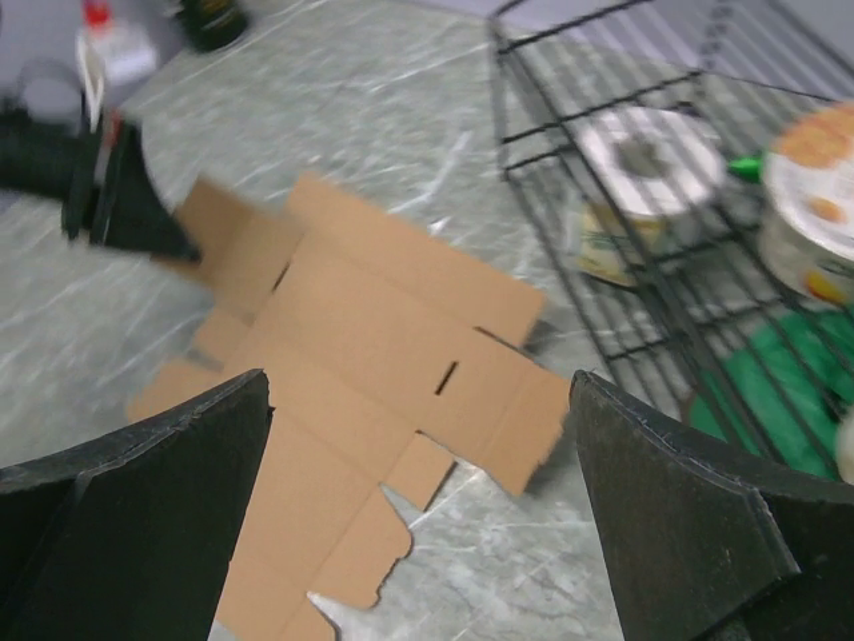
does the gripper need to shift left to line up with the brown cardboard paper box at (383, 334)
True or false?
true
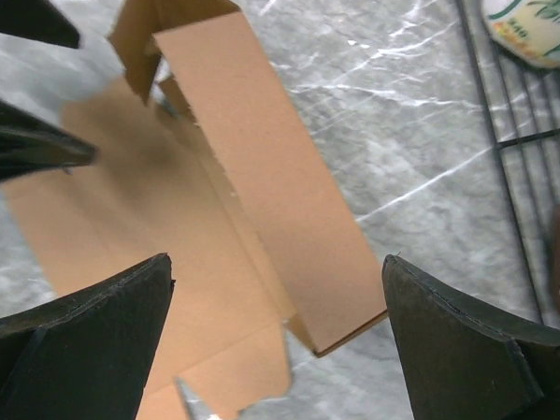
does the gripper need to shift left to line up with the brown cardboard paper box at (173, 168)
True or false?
true
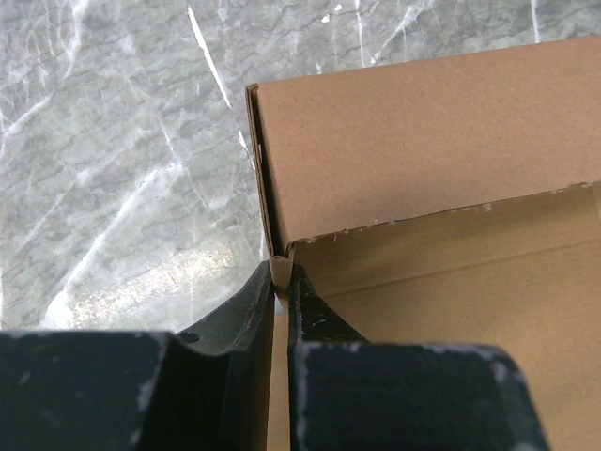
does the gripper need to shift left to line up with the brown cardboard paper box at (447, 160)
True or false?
false
